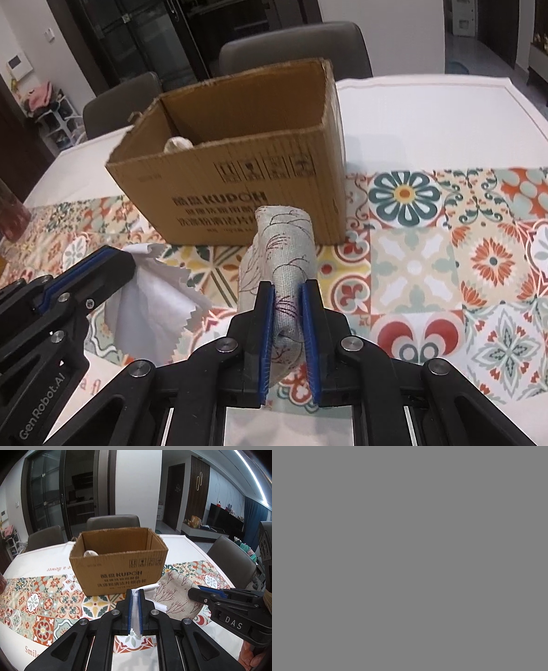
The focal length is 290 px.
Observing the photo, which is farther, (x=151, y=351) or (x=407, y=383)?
(x=151, y=351)

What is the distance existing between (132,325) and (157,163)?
0.149 metres

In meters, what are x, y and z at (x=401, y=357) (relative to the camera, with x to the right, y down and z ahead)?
(0.109, 0.118, 0.212)

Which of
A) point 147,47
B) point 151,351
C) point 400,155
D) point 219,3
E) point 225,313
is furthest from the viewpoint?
point 219,3

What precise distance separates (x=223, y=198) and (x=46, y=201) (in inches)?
28.56

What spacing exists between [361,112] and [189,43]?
1366 millimetres

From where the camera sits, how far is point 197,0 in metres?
2.792

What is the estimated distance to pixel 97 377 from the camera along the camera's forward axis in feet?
0.900

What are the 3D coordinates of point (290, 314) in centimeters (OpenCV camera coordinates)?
(0.6, 3.6, 11.0)

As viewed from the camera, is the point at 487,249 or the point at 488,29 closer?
the point at 487,249

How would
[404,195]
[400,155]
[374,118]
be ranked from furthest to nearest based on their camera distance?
[374,118] → [400,155] → [404,195]

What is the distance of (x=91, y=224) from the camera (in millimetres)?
476

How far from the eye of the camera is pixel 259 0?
252.8 centimetres

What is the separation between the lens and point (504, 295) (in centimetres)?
20.7

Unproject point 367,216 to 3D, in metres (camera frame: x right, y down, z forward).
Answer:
(0.106, -0.007, 0.316)

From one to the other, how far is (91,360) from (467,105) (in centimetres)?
70.8

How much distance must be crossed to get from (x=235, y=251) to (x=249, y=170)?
13.8 cm

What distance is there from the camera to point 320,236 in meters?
0.292

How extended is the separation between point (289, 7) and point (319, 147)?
145.3cm

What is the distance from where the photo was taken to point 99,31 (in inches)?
50.94

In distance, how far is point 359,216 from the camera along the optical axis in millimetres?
320

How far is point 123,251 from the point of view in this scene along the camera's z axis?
14.5cm

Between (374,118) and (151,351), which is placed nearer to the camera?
(151,351)
